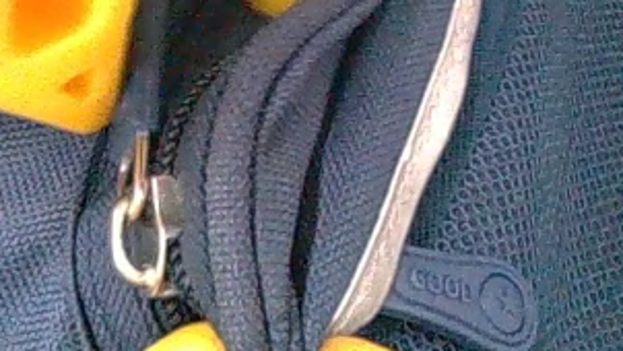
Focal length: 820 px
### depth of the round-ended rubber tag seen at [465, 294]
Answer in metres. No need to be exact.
That's 0.11 metres.

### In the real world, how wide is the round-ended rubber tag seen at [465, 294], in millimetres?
Best guess: 12 millimetres.

